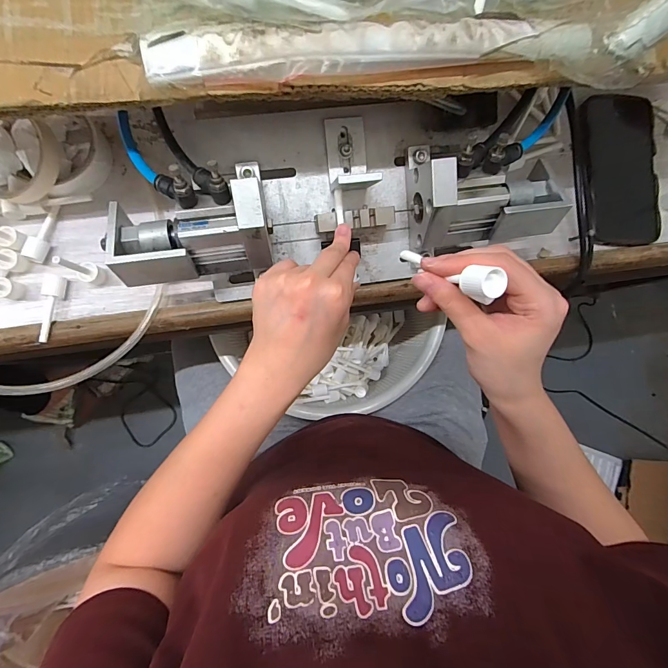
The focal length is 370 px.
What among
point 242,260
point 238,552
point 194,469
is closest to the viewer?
point 238,552

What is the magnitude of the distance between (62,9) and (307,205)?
20.9cm

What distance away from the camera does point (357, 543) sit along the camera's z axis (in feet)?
0.735

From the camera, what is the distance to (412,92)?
0.870 feet

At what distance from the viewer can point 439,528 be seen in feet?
0.731

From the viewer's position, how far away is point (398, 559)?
0.217 meters

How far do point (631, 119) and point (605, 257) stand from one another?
0.747 ft

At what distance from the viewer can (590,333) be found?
1223mm

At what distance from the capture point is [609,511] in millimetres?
291

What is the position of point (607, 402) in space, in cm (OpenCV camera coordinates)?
(86.6, 21.8, 117.9)

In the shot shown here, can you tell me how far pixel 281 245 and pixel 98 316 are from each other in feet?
0.639

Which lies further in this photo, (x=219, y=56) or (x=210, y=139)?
(x=210, y=139)

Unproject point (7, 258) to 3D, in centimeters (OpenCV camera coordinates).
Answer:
(-30.9, -7.2, 35.2)

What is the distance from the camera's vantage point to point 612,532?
28.0cm

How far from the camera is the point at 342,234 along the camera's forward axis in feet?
1.056

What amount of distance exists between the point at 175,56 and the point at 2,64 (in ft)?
0.376

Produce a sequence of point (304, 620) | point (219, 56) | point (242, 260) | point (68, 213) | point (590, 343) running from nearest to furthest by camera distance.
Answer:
1. point (304, 620)
2. point (219, 56)
3. point (242, 260)
4. point (68, 213)
5. point (590, 343)

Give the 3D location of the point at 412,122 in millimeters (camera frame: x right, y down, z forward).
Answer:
(72, -196, 344)

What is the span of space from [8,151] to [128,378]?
2.605 feet

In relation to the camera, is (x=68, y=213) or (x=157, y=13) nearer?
(x=157, y=13)

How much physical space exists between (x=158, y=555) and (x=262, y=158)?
1.104ft

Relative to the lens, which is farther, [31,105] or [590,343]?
[590,343]

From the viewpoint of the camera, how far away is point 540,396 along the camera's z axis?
0.267m
